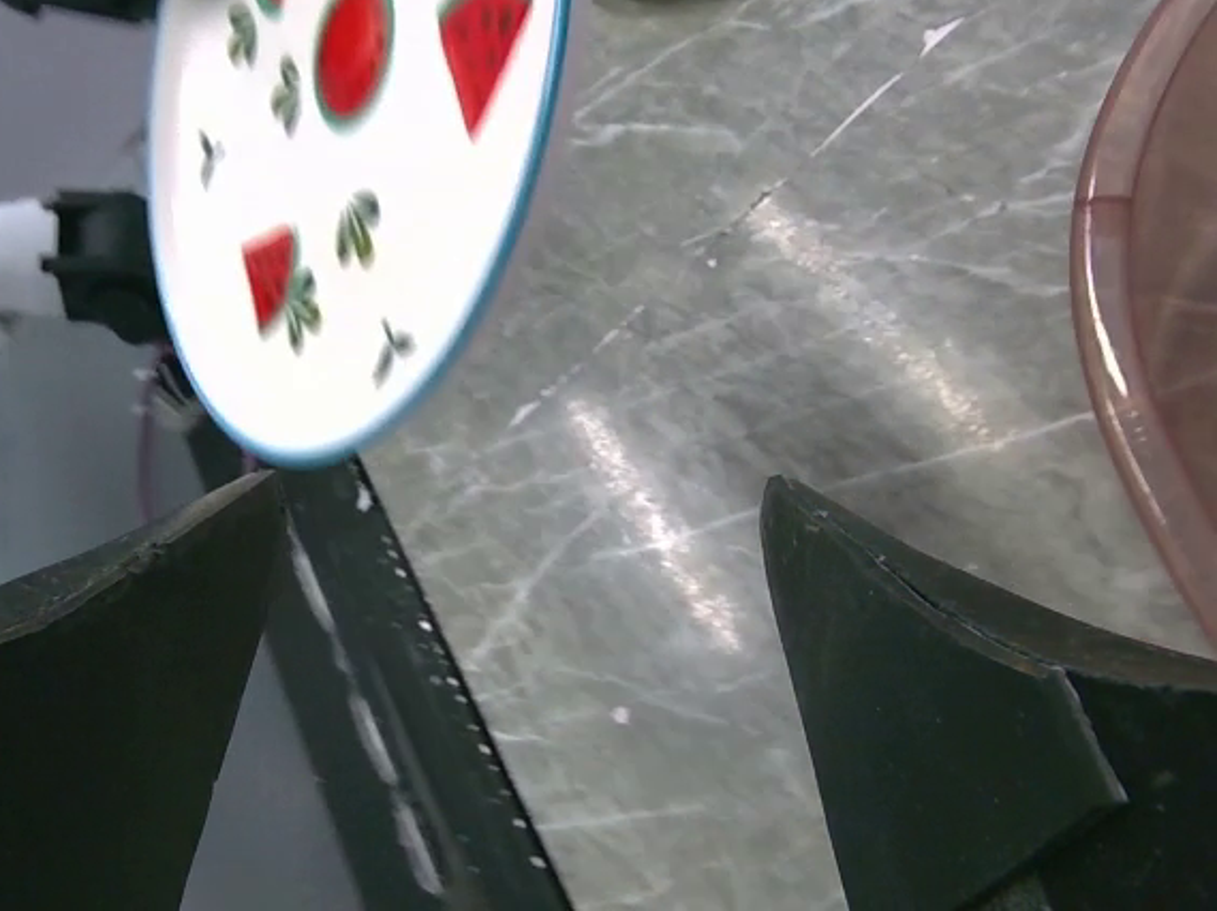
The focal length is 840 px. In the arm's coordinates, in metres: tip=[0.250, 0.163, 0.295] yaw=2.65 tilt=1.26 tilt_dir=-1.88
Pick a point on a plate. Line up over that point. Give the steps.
Plate: pixel (358, 78)
Where the gripper would land: (856, 613)
Error right in the image ≈ -0.052 m
Error up in the image ≈ 0.115 m
Image right, in the arm's axes = (cos(yaw), sin(yaw)) = (cos(2.65), sin(2.65)) = (-0.882, 0.472)
Image up, in the arm's axes = (-sin(yaw), cos(yaw)) = (-0.472, -0.882)
Move = error right × image right + error up × image up = -0.052 × (-0.882, 0.472) + 0.115 × (-0.472, -0.882) = (-0.008, -0.126) m
New position = tip + move = (0.250, 0.163) + (-0.008, -0.126) = (0.242, 0.037) m
Length of the move = √((-0.008)² + (-0.126)²) = 0.126 m
Lined up already (within 0.02 m)? 0.126 ≥ 0.02, so no
